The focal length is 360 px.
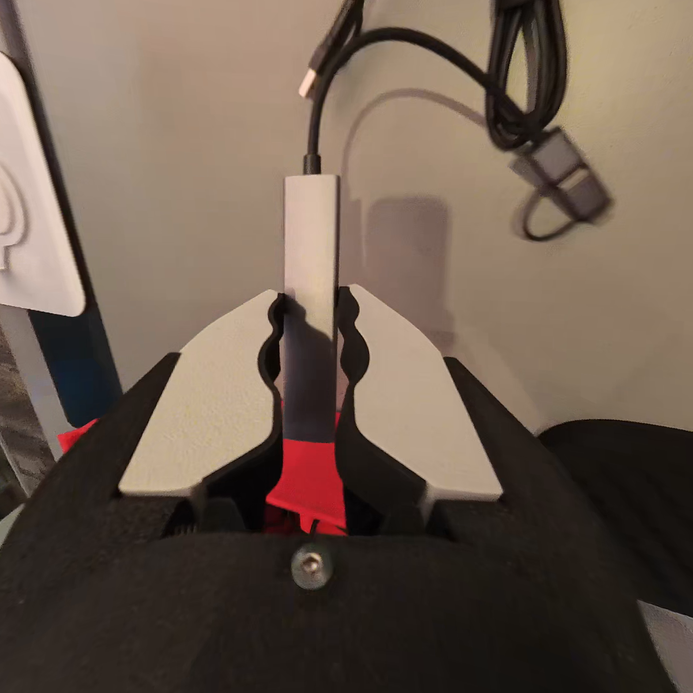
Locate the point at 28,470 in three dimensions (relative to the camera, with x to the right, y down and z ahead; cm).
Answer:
(-219.0, 84.6, 234.8)

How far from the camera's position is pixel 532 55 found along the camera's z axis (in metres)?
0.162

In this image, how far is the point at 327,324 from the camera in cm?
13.7

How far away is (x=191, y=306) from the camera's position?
291 millimetres

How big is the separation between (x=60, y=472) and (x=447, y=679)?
67mm

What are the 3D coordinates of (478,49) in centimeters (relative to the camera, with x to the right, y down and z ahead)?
(6.4, -14.4, 16.6)

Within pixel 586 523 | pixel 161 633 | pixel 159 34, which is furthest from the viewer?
pixel 159 34

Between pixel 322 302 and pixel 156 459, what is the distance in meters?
0.083

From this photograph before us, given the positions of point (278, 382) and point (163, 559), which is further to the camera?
point (278, 382)

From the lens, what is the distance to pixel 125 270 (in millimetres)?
294

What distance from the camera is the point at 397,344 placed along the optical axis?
10.0 centimetres

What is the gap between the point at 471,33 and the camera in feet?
0.538

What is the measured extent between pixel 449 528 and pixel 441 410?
0.025 m

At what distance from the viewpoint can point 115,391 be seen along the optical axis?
37.6 cm

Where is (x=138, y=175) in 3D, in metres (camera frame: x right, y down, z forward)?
(-0.159, -0.131, 0.249)

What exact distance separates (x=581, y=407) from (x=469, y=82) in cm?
19.7

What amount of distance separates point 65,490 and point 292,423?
0.089 meters

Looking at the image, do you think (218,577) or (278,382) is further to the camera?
(278,382)

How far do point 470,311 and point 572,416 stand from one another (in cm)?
9.2

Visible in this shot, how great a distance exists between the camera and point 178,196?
0.809ft

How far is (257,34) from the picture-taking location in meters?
0.186

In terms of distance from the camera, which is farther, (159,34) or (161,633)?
(159,34)

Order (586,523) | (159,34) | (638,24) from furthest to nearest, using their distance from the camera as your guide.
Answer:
(159,34)
(638,24)
(586,523)
